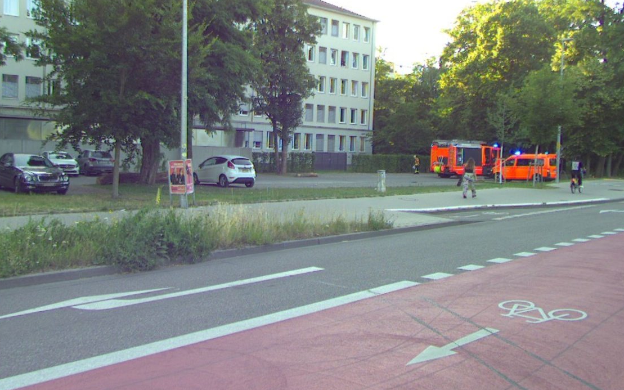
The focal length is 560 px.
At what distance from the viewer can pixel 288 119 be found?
142 feet

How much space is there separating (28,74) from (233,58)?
28.0 meters

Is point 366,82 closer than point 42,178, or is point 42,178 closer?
point 42,178

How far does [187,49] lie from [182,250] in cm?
899

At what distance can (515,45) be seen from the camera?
195ft

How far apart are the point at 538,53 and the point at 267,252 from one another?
213ft

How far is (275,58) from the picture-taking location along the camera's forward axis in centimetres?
4326

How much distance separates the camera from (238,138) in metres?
48.9

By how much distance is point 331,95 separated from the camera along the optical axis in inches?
2557

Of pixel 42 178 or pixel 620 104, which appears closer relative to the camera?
pixel 42 178

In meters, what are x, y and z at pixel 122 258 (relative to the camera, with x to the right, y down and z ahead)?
(-2.67, 0.88, 7.65)

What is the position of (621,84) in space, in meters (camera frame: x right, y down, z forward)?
(24.21, -8.54, 48.88)

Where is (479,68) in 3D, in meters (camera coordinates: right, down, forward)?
(19.48, -14.57, 70.12)

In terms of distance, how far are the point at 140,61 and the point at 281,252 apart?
9762 millimetres

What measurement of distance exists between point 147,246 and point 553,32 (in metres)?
67.4

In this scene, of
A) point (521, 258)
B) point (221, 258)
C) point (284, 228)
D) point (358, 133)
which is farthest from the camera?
point (358, 133)

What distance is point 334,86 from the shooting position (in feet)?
217

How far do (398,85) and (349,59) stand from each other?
14858 millimetres

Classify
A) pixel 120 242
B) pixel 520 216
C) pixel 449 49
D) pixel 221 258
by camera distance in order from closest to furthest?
pixel 120 242 → pixel 221 258 → pixel 520 216 → pixel 449 49

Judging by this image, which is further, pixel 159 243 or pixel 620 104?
pixel 620 104

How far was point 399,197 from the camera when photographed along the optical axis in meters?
20.8

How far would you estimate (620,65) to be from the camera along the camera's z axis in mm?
50435

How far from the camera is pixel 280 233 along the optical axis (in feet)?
34.2
